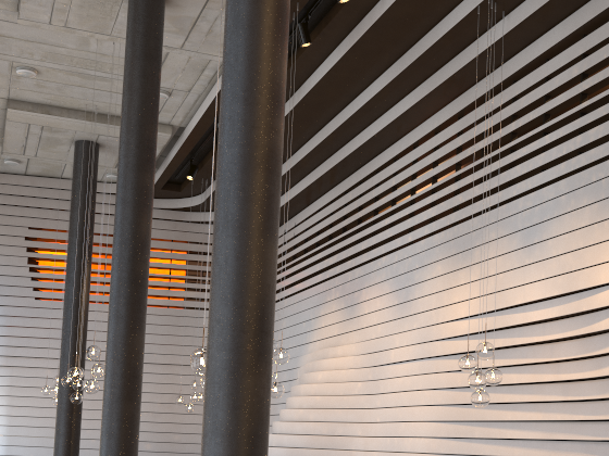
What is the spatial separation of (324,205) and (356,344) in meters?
3.12

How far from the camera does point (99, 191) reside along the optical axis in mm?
17915

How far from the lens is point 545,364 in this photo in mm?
8936

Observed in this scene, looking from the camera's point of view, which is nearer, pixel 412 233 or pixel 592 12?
pixel 592 12

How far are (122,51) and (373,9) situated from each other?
3.53 metres

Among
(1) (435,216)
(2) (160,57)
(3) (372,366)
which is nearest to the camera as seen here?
(2) (160,57)

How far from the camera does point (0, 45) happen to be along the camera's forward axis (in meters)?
12.2

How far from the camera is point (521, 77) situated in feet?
32.3

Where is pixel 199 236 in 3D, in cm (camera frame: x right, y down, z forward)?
(-177, 15, 1647)

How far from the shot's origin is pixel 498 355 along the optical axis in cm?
953

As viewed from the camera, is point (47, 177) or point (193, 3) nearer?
point (193, 3)

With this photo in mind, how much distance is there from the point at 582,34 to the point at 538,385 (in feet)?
10.6

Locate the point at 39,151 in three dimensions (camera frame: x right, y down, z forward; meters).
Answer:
(-4.24, -1.20, 15.87)

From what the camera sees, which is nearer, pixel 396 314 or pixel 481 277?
pixel 481 277

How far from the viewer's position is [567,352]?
8558 millimetres

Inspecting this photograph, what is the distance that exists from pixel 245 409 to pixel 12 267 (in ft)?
43.8

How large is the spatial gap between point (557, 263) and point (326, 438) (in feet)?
16.4

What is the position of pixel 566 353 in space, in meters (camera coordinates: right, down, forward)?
(2.37, 1.13, 8.57)

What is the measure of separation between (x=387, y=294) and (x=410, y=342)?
3.28 ft

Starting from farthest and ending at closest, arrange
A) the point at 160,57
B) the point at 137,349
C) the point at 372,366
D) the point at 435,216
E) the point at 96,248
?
the point at 96,248, the point at 372,366, the point at 435,216, the point at 160,57, the point at 137,349

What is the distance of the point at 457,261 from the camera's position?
10333mm

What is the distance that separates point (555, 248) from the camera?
8569 mm

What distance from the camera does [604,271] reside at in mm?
7834
